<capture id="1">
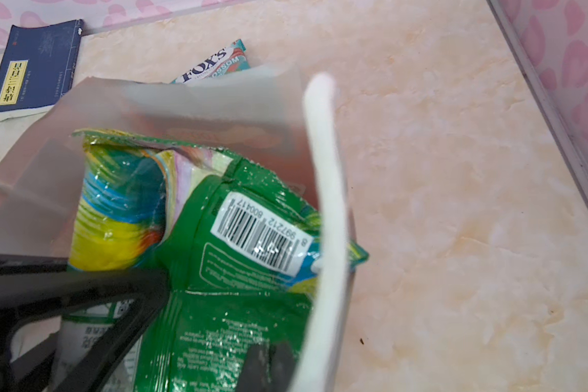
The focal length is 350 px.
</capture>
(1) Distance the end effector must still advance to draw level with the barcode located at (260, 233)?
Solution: Roughly 0.043 m.
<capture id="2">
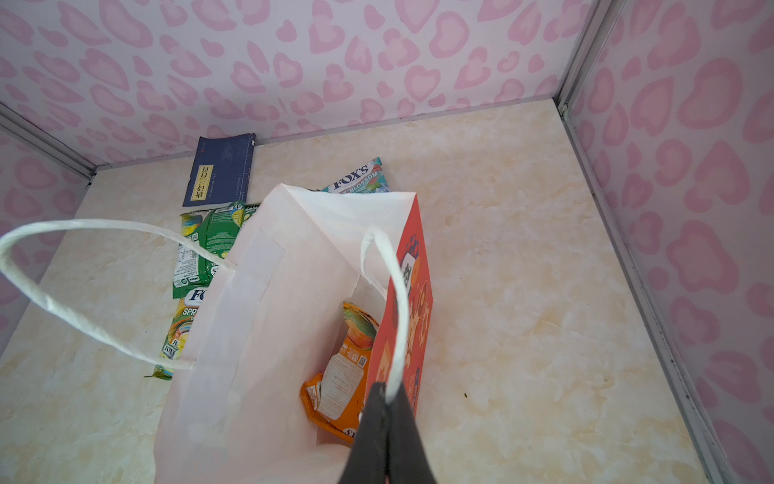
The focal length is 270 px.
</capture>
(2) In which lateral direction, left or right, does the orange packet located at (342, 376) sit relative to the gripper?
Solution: It's left for the orange packet located at (342, 376).
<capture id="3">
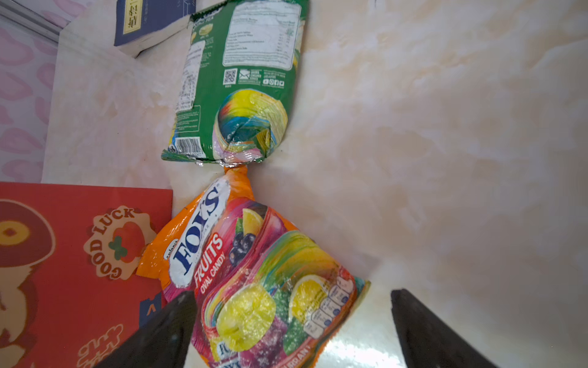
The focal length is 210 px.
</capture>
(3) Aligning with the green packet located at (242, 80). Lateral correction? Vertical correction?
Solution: 0.036 m left and 0.084 m up to line up with the green packet located at (242, 80).
